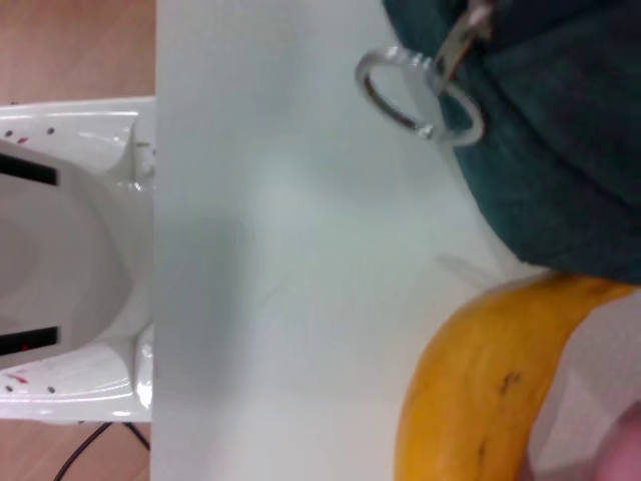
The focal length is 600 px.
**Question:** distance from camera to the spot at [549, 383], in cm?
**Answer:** 18.4 centimeters

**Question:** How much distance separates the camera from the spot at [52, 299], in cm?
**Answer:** 58.6 centimeters

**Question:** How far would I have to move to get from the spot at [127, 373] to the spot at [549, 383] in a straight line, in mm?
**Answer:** 602 millimeters

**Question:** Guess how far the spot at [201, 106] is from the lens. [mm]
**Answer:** 219 millimeters

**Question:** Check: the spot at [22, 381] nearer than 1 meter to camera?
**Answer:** Yes

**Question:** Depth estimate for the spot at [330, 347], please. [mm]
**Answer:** 214 millimeters

